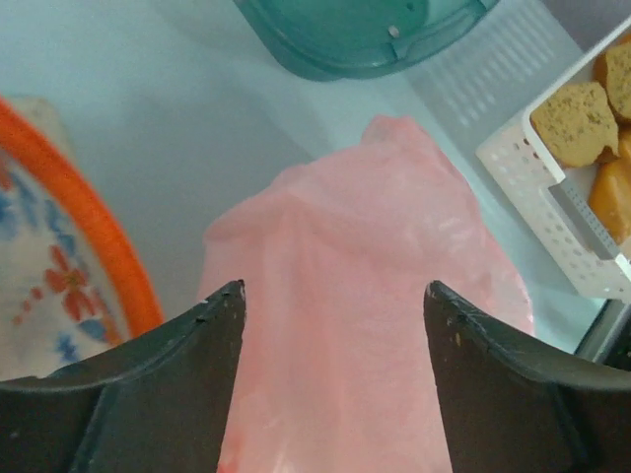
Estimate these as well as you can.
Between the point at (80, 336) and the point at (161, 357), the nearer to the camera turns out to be the point at (161, 357).
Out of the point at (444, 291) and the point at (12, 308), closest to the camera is the point at (444, 291).
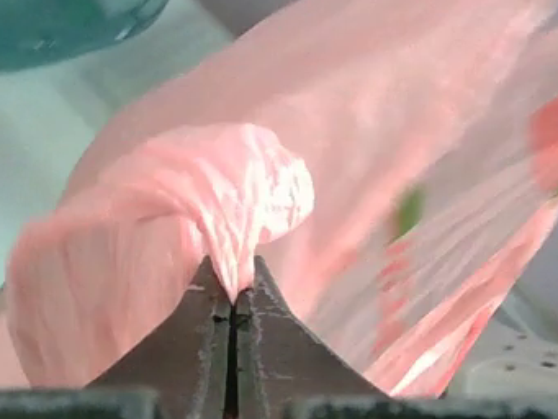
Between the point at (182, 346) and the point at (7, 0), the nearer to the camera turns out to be the point at (182, 346).
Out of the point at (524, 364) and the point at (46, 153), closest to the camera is the point at (524, 364).
